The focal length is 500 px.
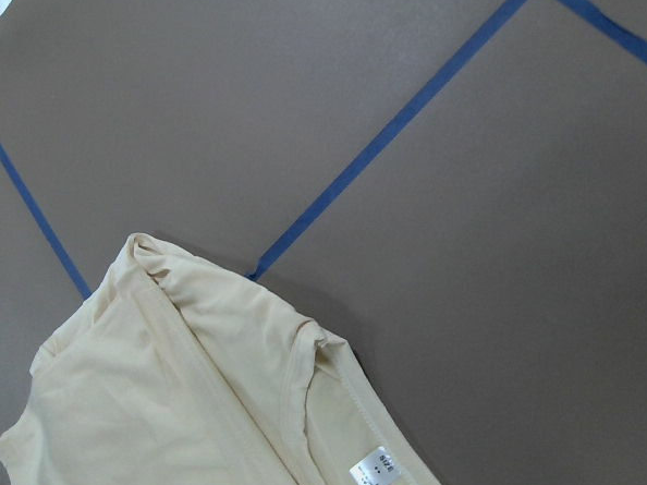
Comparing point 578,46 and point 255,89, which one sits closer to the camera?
point 578,46

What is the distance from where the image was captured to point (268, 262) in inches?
14.00

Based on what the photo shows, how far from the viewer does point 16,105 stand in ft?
1.600

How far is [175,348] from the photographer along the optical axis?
1.238 feet

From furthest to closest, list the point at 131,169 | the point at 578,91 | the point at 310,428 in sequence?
1. the point at 131,169
2. the point at 310,428
3. the point at 578,91

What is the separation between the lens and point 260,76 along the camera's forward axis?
0.375 m

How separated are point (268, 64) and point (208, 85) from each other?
5.3cm

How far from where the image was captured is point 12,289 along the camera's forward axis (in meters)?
0.463

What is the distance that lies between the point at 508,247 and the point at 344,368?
0.125m

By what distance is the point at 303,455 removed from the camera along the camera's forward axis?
0.325 meters

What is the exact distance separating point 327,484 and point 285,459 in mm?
32

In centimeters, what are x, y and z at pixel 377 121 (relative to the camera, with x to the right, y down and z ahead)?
(3.6, -8.0, 33.4)

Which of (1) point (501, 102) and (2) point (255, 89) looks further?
(2) point (255, 89)

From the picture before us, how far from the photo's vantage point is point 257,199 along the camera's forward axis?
14.32 inches

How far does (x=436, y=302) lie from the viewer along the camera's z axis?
306mm

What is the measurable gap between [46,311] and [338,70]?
32.2cm

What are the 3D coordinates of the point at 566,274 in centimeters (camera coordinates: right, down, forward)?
(13.6, 1.8, 27.8)

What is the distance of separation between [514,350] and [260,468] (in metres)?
0.180

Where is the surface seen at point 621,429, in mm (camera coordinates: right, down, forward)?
(156, 98, 259)

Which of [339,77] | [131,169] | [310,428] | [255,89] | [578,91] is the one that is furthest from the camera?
[131,169]

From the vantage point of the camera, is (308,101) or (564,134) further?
(308,101)

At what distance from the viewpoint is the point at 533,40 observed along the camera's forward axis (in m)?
0.299

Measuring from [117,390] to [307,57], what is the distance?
0.294 m
